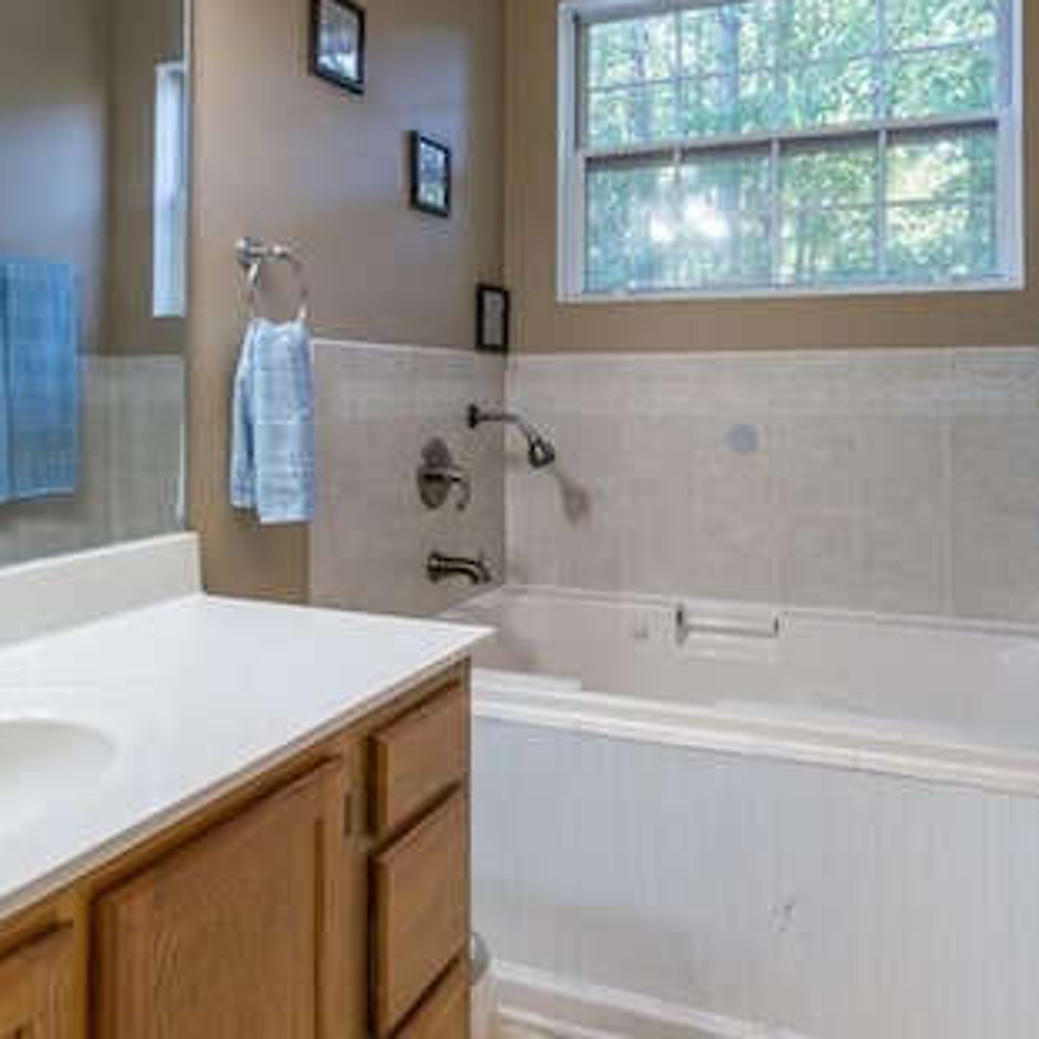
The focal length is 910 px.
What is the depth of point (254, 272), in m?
1.77
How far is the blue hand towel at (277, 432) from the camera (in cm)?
165.9
